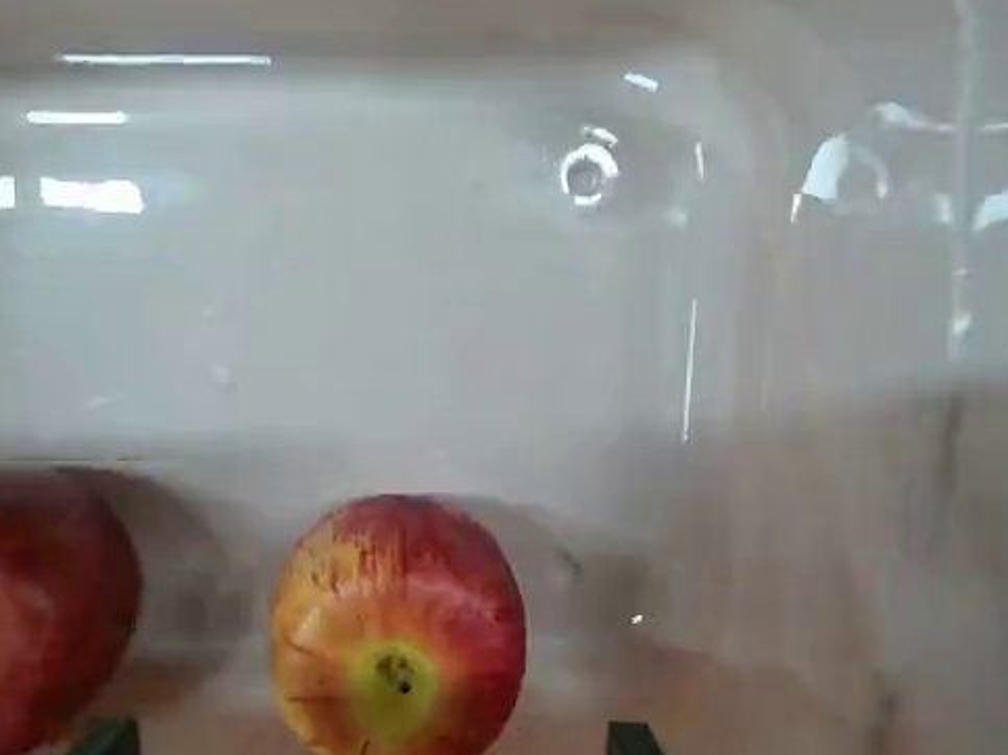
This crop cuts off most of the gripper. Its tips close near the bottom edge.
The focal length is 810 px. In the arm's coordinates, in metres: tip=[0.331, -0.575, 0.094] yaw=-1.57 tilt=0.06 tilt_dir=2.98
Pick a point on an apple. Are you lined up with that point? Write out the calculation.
Apple: at (395, 630)
Going straight down, the gripper lands at: (388, 671)
Error right in the image ≈ 0.002 m
Error up in the image ≈ 0.010 m
Image right, in the arm's axes = (cos(yaw), sin(yaw)) = (cos(-1.57), sin(-1.57)) = (0.001, -1.000)
Image up, in the arm's axes = (-sin(yaw), cos(yaw)) = (1.000, 0.001)
Move = error right × image right + error up × image up = 0.002 × (0.001, -1.000) + 0.010 × (1.000, 0.001) = (0.010, -0.002) m
New position = tip + move = (0.331, -0.575) + (0.010, -0.002) = (0.341, -0.577) m
Distance to move = √(0.010² + (-0.002)²) = 0.010 m
Lined up (within 0.02 m)? 0.010 < 0.02, so yes
